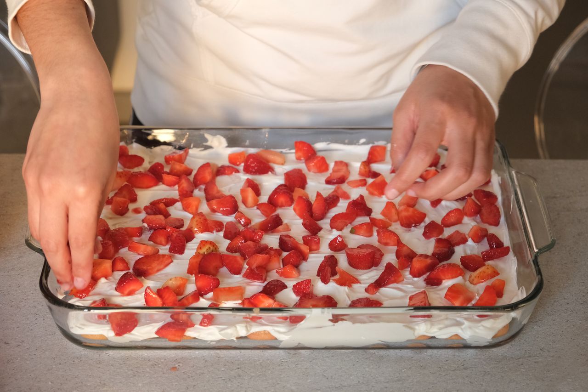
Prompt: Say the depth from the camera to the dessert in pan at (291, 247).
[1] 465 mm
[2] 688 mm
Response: [2]

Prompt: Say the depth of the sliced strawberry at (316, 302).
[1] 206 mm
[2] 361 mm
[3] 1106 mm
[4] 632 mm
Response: [4]

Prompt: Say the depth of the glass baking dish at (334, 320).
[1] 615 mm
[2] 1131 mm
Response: [1]

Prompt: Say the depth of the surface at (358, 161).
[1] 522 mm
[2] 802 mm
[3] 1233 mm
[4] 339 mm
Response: [2]

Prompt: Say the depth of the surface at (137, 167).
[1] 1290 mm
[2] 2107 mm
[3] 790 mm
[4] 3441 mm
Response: [3]

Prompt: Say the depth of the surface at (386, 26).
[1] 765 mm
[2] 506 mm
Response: [1]

